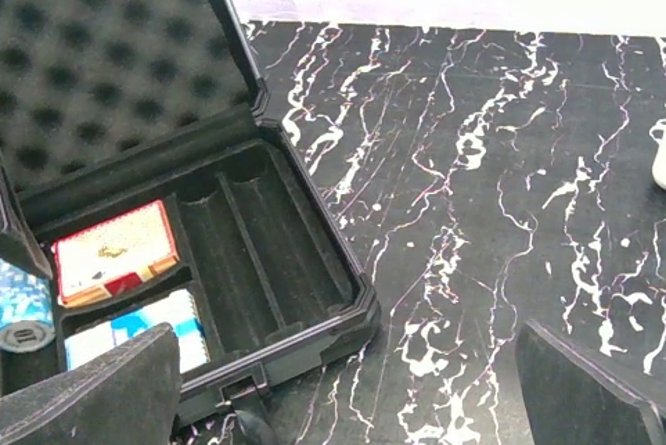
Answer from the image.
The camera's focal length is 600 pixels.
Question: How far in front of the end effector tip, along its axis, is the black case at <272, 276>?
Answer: 196 mm.

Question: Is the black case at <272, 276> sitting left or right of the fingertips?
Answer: Left.

